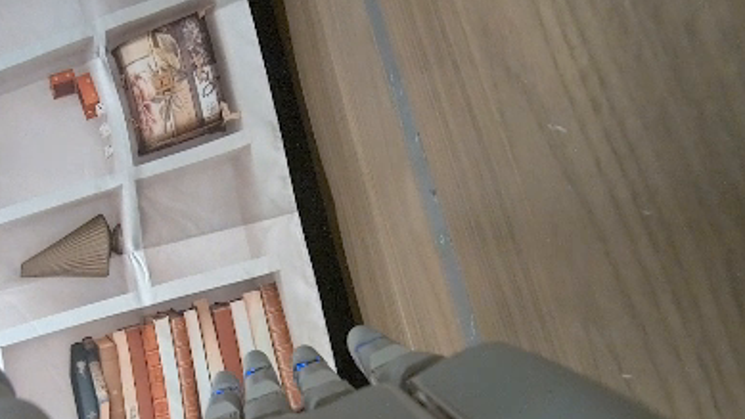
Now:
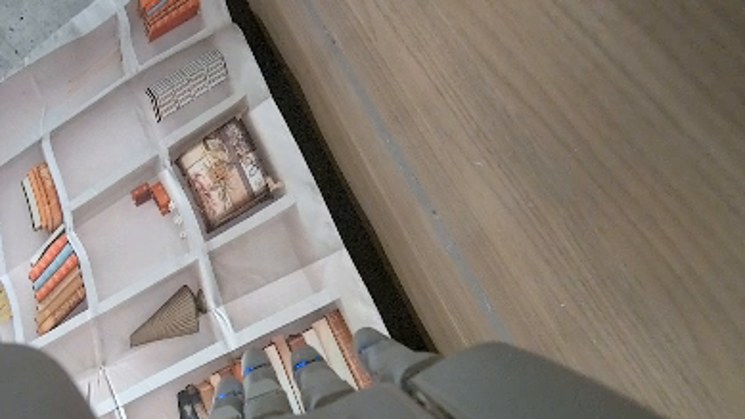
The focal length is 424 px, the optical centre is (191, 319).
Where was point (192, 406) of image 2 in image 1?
[86, 363]
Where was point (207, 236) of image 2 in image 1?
[138, 159]
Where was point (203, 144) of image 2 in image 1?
[152, 38]
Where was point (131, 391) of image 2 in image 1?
[13, 332]
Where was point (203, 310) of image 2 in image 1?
[118, 251]
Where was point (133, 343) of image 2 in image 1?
[24, 273]
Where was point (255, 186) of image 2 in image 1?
[207, 111]
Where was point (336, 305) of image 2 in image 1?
[273, 277]
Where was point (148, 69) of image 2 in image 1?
out of view
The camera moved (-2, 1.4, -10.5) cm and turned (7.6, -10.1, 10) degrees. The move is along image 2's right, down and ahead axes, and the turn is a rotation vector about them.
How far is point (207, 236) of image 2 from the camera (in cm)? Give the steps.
Match in image 1: (138, 159)
Lens distortion: small, but non-square pixels can throw off triangulation
Depth: about 65.5 cm
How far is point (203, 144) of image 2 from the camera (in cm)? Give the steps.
Match in image 1: (152, 38)
Lens distortion: small, but non-square pixels can throw off triangulation
Depth: about 65.7 cm
